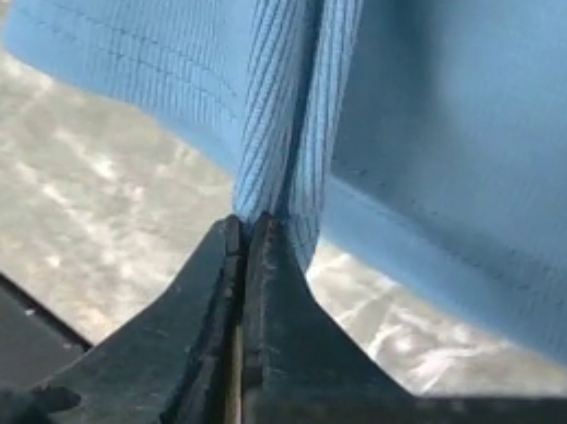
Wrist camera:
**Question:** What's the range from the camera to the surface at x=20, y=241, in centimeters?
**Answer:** 24.8

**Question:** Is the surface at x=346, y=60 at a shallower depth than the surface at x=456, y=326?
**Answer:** yes

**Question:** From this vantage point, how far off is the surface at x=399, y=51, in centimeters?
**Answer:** 16.6

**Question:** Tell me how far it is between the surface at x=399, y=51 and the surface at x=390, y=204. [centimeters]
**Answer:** 3.2

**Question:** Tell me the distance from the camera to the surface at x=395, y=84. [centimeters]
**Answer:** 16.9

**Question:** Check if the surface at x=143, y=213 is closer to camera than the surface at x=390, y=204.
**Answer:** no

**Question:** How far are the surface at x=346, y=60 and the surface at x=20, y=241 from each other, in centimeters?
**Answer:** 14.1

